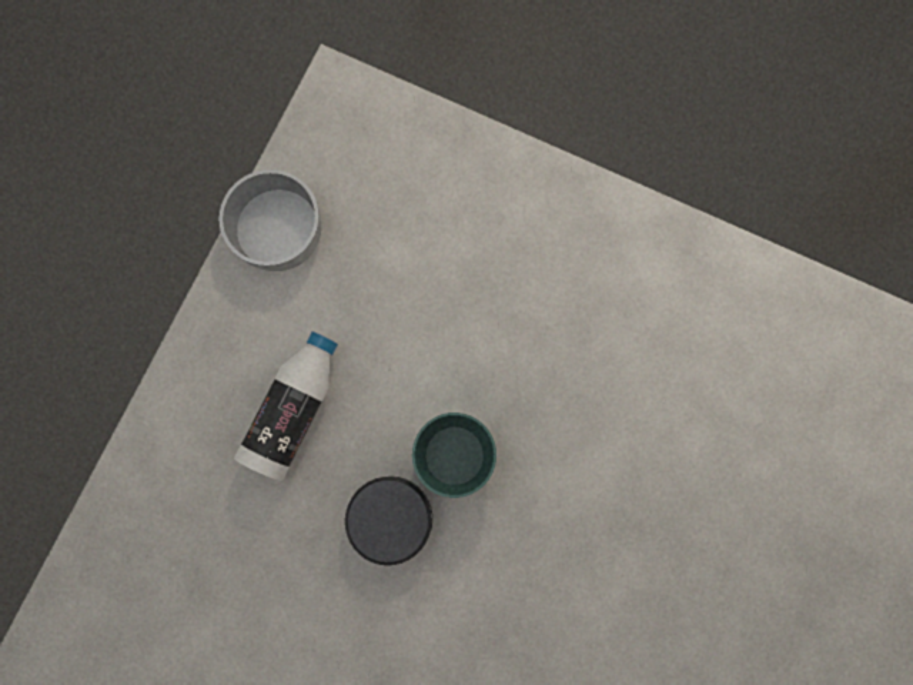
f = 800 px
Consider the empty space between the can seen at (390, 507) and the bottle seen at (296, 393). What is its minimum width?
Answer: 6.9 cm
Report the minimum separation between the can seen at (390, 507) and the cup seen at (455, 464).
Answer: 0.9 cm
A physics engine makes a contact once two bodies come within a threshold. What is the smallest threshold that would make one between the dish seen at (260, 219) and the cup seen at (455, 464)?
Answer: 21.5 cm
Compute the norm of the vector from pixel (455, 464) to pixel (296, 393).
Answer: 17.6 cm
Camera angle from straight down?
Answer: 9°
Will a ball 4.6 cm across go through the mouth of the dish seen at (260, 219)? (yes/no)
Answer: yes
